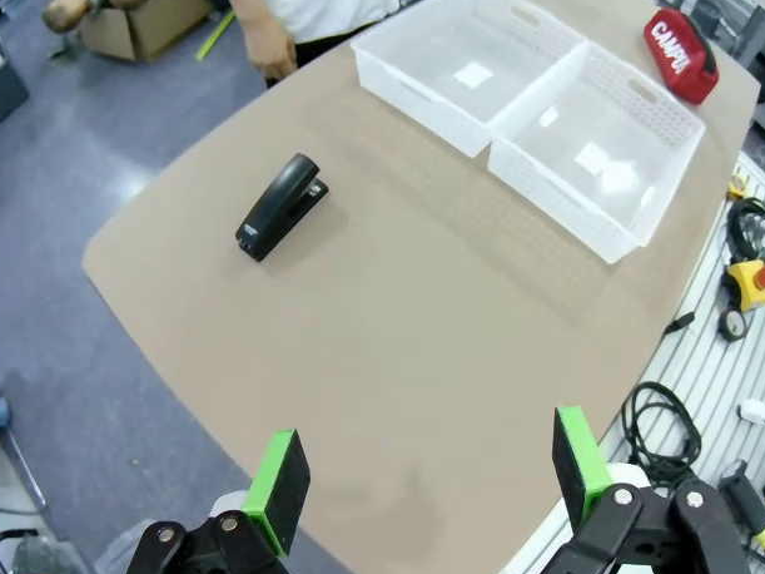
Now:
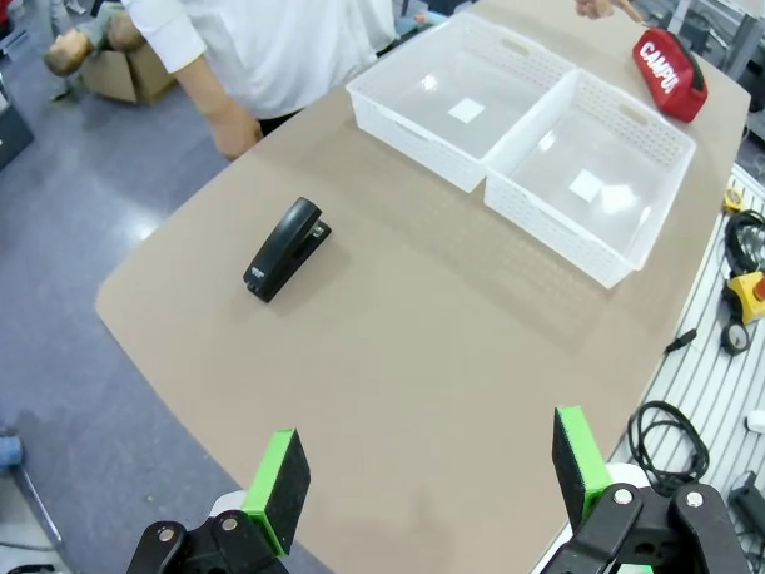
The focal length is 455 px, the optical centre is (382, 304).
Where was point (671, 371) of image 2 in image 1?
[667, 353]
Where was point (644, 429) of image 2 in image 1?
[637, 409]
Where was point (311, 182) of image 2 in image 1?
[309, 139]
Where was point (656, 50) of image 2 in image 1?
[668, 31]
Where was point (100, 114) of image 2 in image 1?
[98, 72]
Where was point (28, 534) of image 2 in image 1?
[12, 498]
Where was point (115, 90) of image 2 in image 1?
[114, 48]
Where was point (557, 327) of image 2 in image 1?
[558, 300]
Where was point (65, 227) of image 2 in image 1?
[58, 185]
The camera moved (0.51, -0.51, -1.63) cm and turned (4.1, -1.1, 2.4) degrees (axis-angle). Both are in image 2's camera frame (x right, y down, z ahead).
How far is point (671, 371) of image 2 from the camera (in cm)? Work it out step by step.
Same point in image 1: (667, 353)
Lens distortion: too large to triangulate
Depth ~ 60.5 cm
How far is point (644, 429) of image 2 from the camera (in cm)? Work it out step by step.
Same point in image 1: (637, 409)
Lens distortion: too large to triangulate
Depth ~ 56.8 cm
